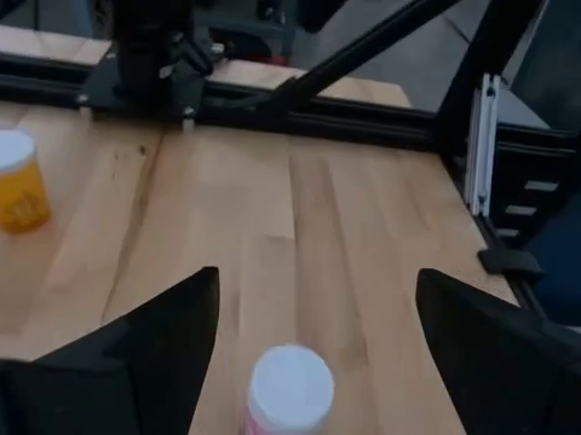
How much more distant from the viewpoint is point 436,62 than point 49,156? 276.3 cm
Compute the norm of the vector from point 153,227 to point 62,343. 11.3 cm
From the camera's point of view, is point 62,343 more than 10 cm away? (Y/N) Y
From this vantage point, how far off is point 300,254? 33.7 cm
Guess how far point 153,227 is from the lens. 32.7 cm
